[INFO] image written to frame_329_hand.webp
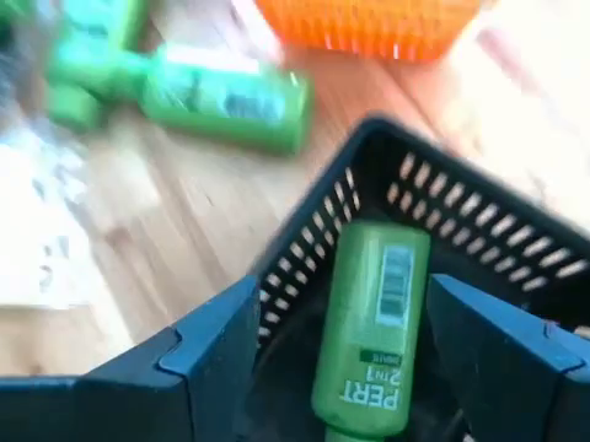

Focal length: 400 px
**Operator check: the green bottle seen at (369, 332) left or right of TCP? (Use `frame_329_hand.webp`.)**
right

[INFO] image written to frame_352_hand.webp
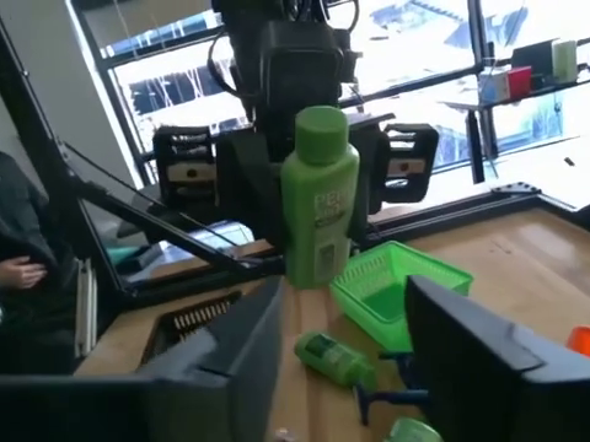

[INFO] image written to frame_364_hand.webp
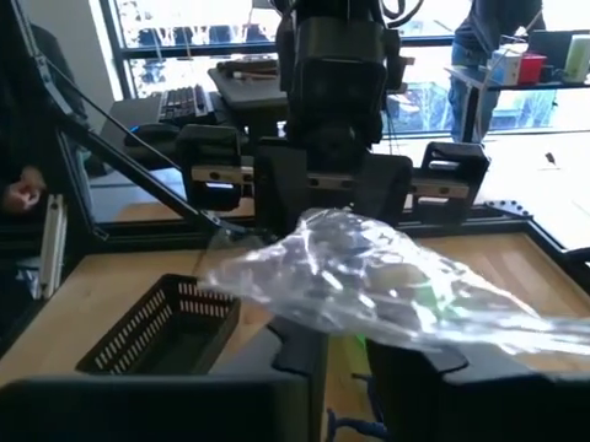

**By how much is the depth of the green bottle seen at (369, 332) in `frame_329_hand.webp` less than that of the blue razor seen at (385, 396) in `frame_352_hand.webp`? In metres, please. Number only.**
0.187

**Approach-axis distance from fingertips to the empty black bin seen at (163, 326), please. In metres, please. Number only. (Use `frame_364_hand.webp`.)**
0.303

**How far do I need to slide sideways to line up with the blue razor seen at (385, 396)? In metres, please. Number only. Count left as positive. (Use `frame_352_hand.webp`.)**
-0.050

